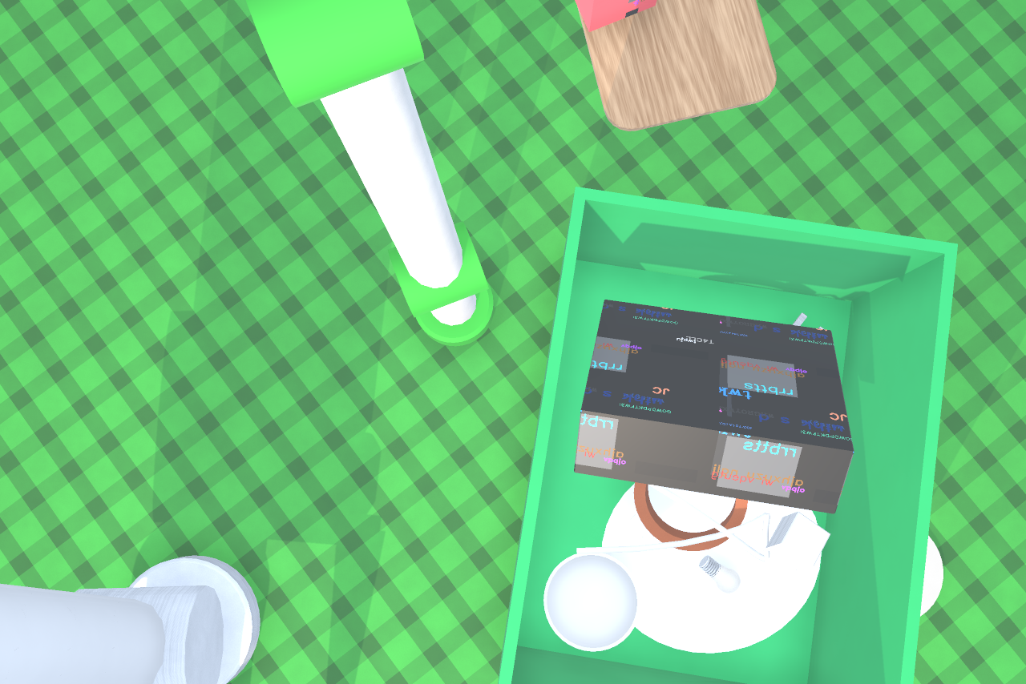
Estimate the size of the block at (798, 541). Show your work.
Actual size ≈ 3.7 cm
Endpoints: (777, 527), (818, 555)
Apparent size = √((818 − 777)² + (555 − 527)²) = 50 px
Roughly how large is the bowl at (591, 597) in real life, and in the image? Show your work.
Actual size ≈ 8.4 cm
Endpoints: (591, 553), (591, 650)
Apparent size = 650 − 553 = 97 px
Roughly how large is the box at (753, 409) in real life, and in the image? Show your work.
Actual size ≈ 19.2 cm
Endpoints: (587, 383), (848, 424)
Apparent size = √((848 − 587)² + (424 − 383)²) = 264 px
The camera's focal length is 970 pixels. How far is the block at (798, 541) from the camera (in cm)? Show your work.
Distance = focal length × actual size ÷ apparent size = 970 × 3.7 ÷ 50 = 71.8 cm
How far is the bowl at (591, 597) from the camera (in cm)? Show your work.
Distance = focal length × actual size ÷ apparent size = 970 × 8.4 ÷ 97 = 84.0 cm
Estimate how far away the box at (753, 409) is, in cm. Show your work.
Distance = focal length × actual size ÷ apparent size = 970 × 19.2 ÷ 264 = 70.5 cm
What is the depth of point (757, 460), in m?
0.70
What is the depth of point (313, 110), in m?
1.00
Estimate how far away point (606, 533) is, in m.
0.87
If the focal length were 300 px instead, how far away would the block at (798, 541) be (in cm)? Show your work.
Distance = focal length × actual size ÷ apparent size = 300 × 3.7 ÷ 50 = 22.2 cm
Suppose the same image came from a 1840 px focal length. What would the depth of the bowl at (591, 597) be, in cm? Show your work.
Distance = focal length × actual size ÷ apparent size = 1840 × 8.4 ÷ 97 = 159.3 cm
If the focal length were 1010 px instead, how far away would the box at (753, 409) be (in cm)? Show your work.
Distance = focal length × actual size ÷ apparent size = 1010 × 19.2 ÷ 264 = 73.5 cm
